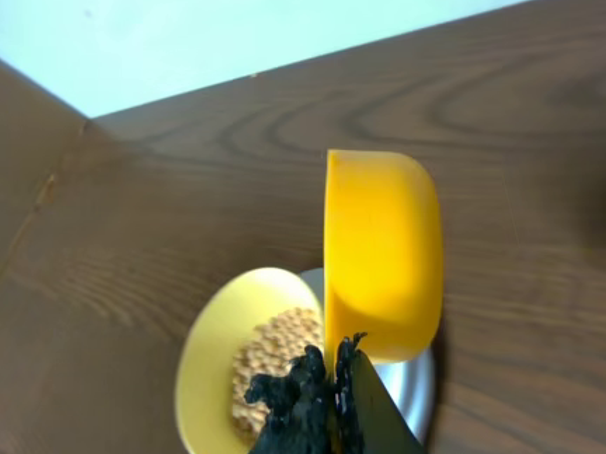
1. Roughly how far is pixel 254,28 from pixel 142,216 in the actual scene in mm? Return JSON.
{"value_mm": 284}
2. Estimate the camera's range to pixel 142,216. Report lengths in mm. Return JSON.
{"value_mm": 621}
3. Please tell me the depth of pixel 563,280 as seen from the camera. Report lengths in mm. Return JSON.
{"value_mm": 260}
4. Tell me how far into the scene pixel 31,401 sits, measured from the camera. Report lengths in mm. Return JSON.
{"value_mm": 574}
